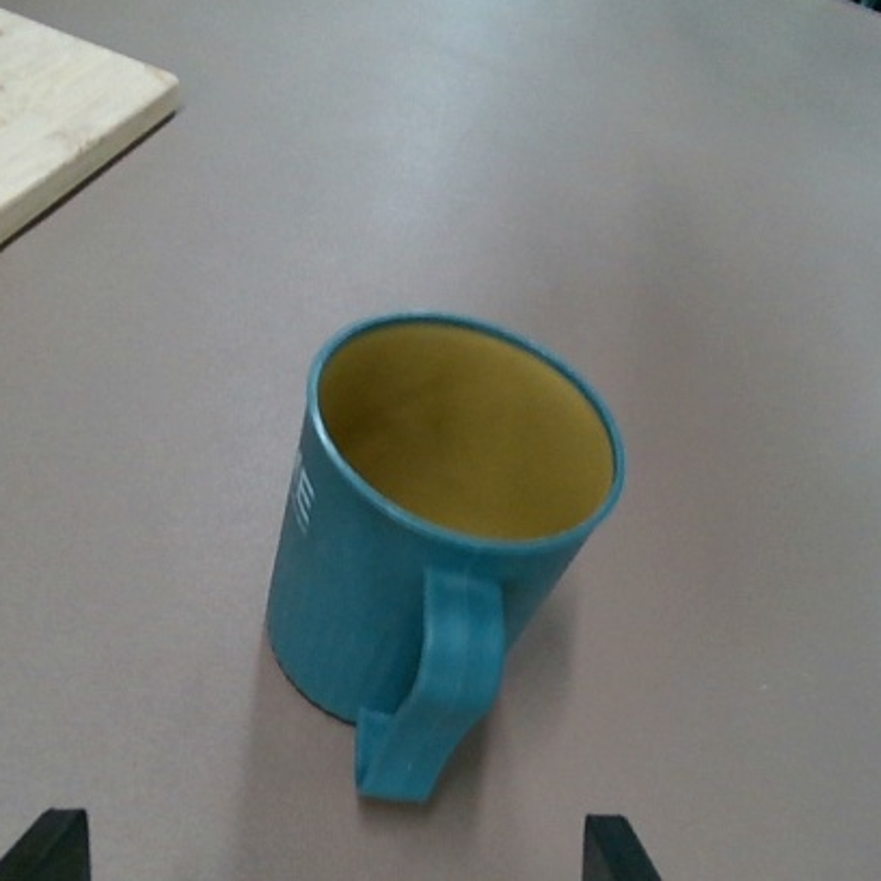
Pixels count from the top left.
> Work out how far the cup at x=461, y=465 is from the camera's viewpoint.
~9.9 in
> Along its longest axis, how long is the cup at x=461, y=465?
~4.6 in
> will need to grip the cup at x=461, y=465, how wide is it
~2.6 in
